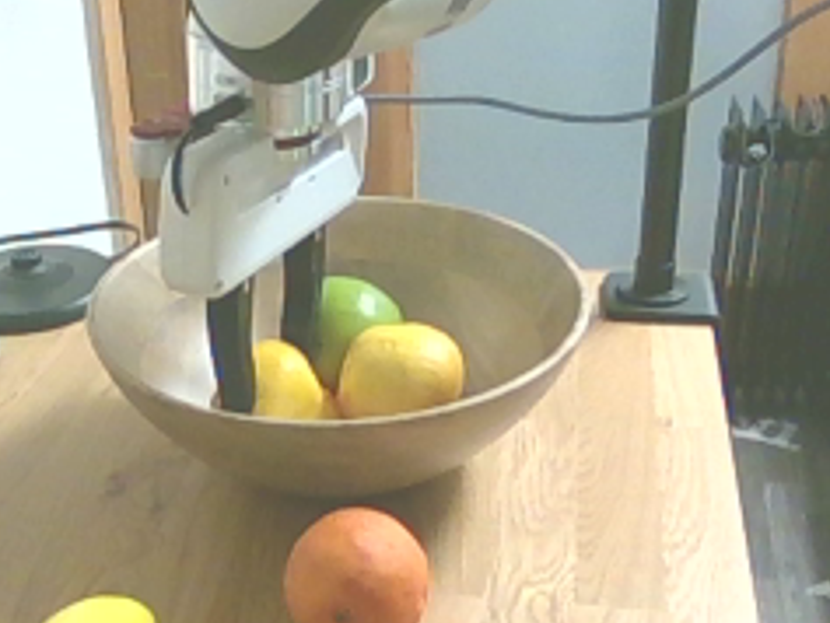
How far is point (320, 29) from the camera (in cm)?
59.5
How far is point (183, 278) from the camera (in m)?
0.73
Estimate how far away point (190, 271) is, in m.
0.73
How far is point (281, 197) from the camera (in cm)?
77.9
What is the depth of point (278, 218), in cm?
78.0
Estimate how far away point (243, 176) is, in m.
0.73
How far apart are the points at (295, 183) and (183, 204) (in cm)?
10.1
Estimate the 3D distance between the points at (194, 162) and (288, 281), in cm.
17.3
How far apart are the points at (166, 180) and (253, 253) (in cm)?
6.9
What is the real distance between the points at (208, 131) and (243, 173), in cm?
3.1
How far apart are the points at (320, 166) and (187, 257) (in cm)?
13.3
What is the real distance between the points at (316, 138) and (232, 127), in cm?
5.6
